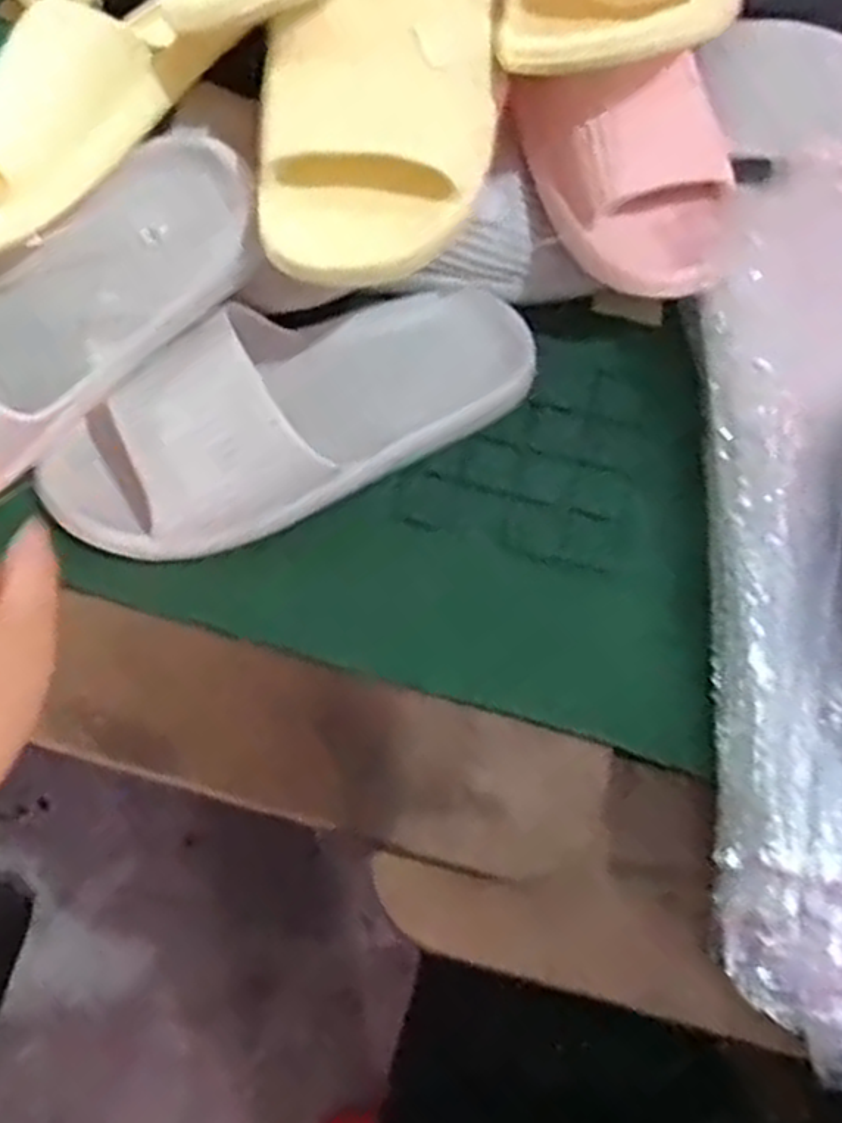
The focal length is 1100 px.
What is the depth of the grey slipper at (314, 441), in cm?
55.8
